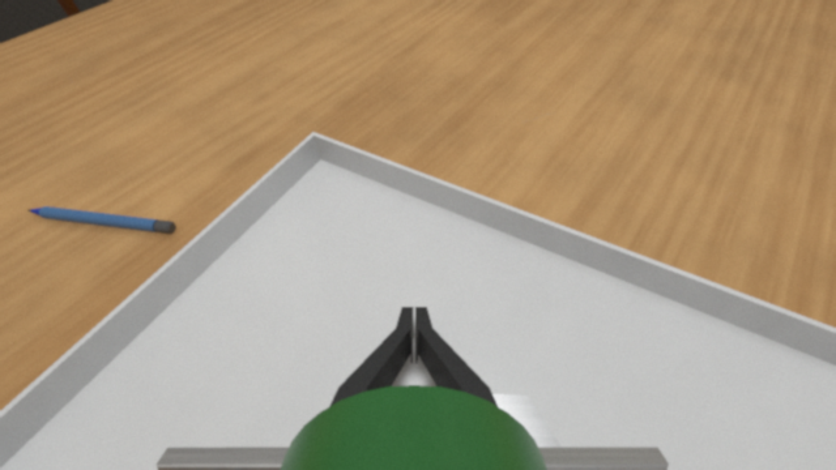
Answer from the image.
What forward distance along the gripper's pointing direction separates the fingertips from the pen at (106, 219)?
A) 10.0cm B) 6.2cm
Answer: B
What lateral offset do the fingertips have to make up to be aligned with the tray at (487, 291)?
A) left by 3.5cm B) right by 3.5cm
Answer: B
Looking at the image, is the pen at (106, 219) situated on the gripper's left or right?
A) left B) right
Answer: A
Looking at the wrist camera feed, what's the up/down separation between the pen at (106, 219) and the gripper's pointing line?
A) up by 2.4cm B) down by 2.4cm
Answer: A
